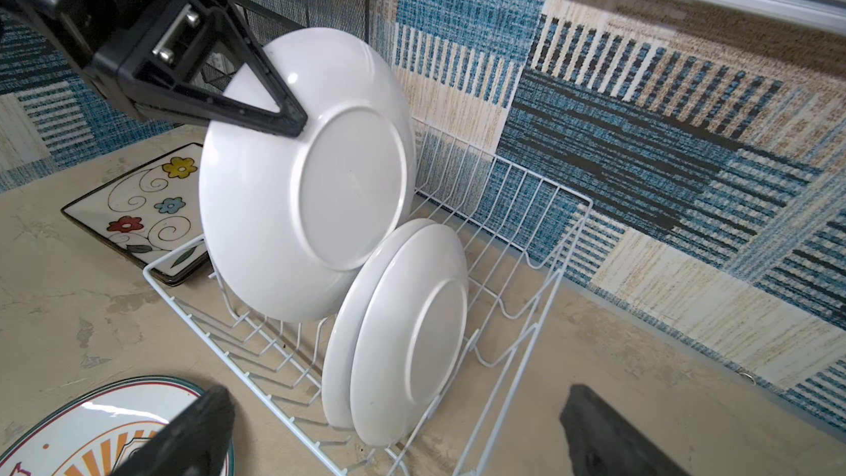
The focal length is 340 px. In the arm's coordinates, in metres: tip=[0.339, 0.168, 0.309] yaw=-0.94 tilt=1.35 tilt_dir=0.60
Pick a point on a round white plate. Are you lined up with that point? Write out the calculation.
Round white plate: pixel (409, 339)
Where the gripper would land if lowered vertically: below the image
Offset right in the image ≈ 0.030 m
Offset up in the image ≈ 0.114 m
Image right, in the arm's axes = (cos(yaw), sin(yaw)) = (cos(-0.94), sin(-0.94)) = (0.590, -0.808)
Image up, in the arm's axes = (-sin(yaw), cos(yaw)) = (0.808, 0.590)
Move = offset right · image right + offset up · image up = 0.030 · (0.590, -0.808) + 0.114 · (0.808, 0.590) = (0.110, 0.043) m
New position = tip + move = (0.339, 0.168) + (0.110, 0.043) = (0.449, 0.211) m
Distance to move = √(0.110² + 0.043²) = 0.118 m
Lined up (within 0.02 m)? 0.118 ≥ 0.02, so no
